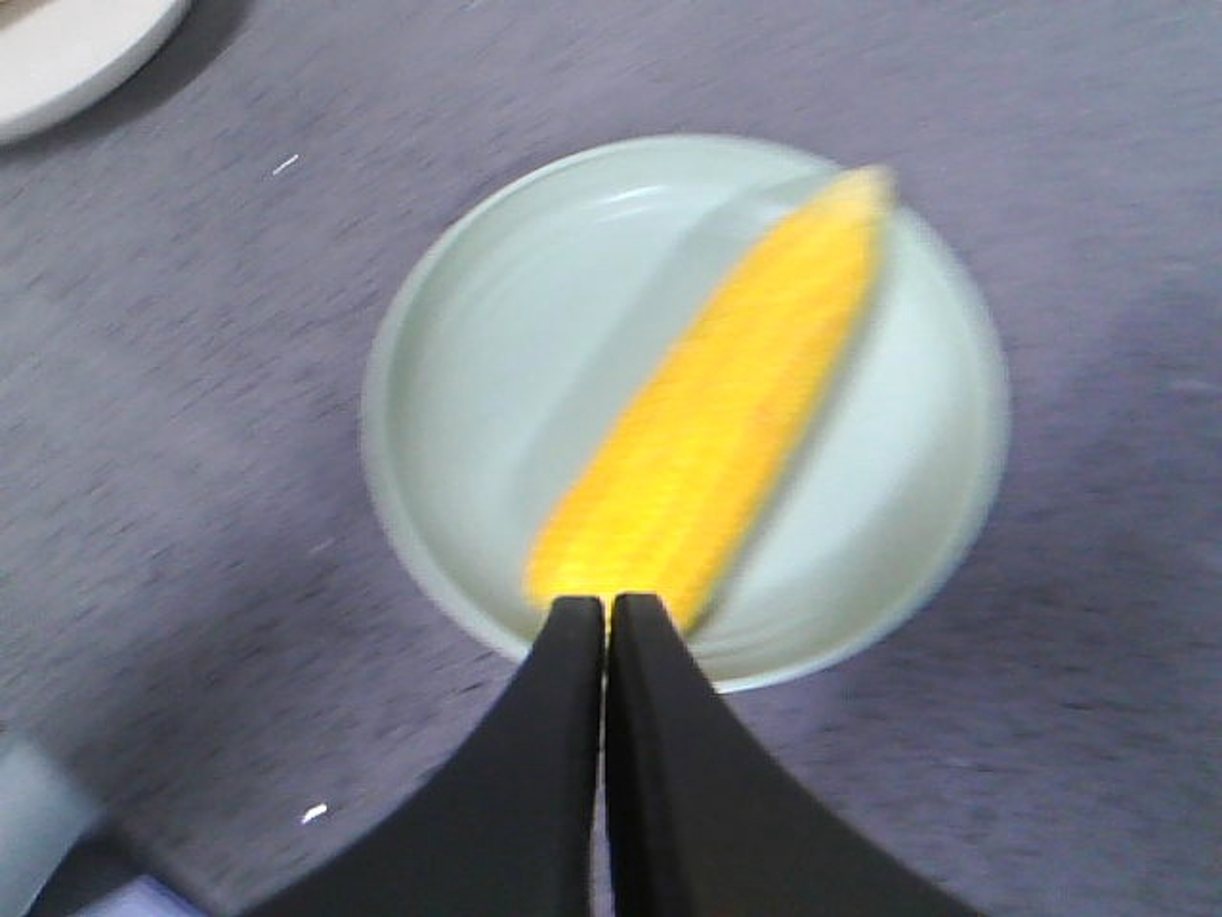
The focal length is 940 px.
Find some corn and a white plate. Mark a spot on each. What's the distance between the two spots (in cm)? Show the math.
Corn: at (659, 514), depth ~ 25.6 cm
White plate: at (537, 316), depth ~ 33.2 cm
Gap across the image ~ 7.4 cm
Depth gap = 33.2 - 25.6 = 7.6 cm
Distance = sqrt(gap across the image**2 + depth gap**2) = sqrt(7.4**2 + 7.6**2) = 10.6 cm
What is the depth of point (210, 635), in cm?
29.1
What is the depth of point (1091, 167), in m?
0.374
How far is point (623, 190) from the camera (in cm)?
34.5
